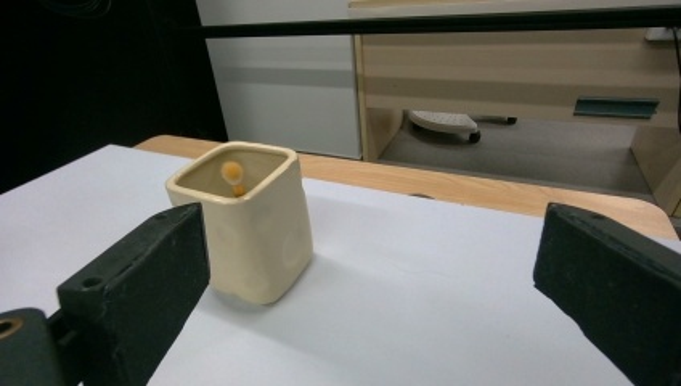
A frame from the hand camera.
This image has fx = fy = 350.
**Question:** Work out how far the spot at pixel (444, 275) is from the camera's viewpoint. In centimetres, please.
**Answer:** 29 centimetres

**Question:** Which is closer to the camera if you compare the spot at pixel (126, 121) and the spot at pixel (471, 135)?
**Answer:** the spot at pixel (126, 121)

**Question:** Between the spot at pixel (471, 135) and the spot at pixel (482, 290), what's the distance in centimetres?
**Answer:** 167 centimetres

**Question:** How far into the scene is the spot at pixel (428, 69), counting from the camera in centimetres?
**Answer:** 132 centimetres

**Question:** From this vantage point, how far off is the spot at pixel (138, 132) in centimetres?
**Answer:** 145 centimetres

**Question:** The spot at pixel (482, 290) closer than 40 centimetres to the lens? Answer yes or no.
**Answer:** yes

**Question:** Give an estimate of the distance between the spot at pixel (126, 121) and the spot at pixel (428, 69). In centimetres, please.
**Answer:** 121 centimetres

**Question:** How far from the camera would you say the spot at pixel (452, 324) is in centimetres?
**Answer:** 25 centimetres

